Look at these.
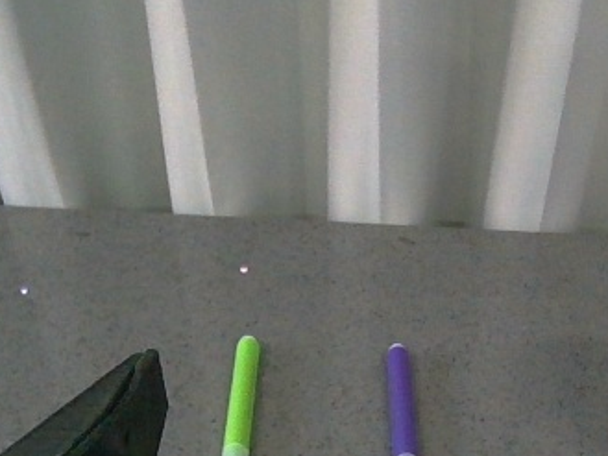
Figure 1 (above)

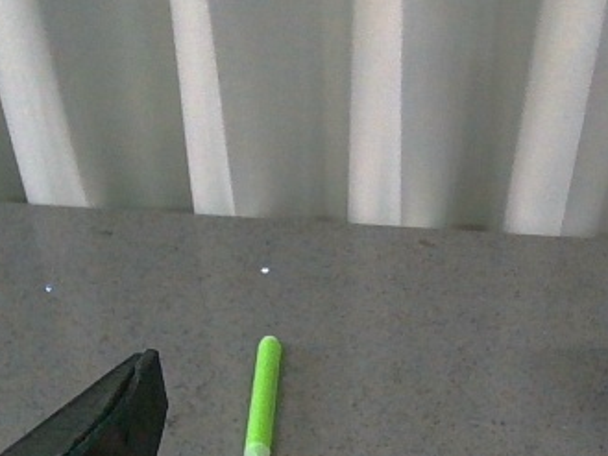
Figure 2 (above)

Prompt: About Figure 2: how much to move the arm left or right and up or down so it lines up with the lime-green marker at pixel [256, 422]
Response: 8.9 centimeters left / 25.8 centimeters down

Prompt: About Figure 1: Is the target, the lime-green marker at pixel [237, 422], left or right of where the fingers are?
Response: left

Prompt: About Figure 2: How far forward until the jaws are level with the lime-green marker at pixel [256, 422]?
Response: 25.3 centimeters

